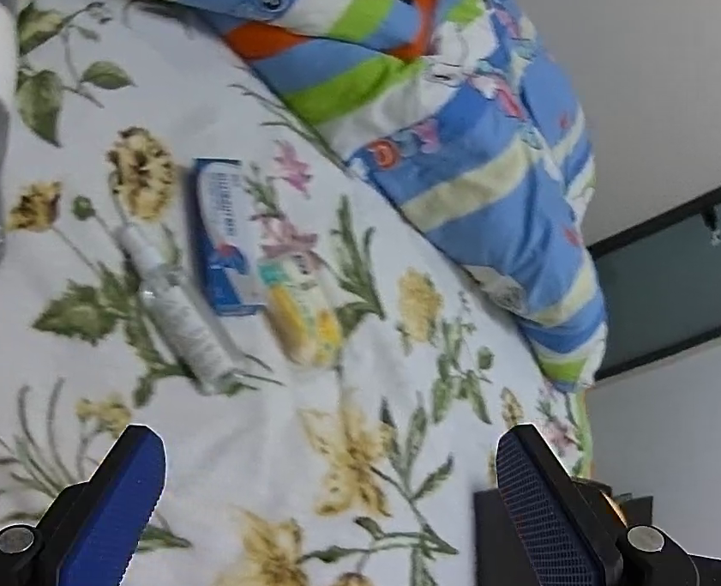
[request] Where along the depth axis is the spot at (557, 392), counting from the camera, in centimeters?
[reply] ~90.4cm.
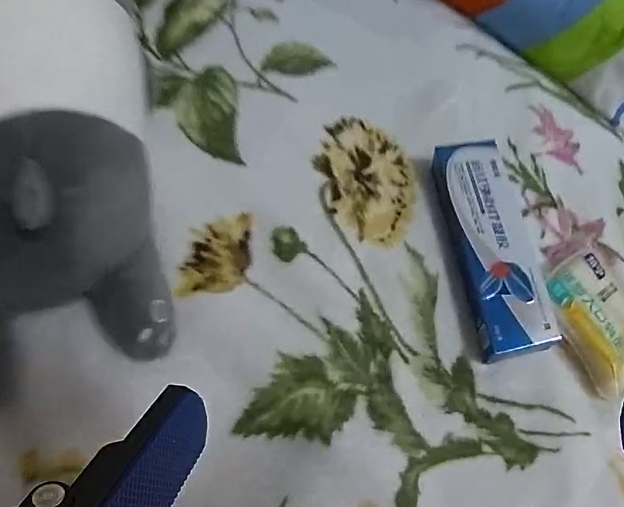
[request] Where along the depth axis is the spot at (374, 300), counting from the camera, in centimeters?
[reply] ~27.0cm.
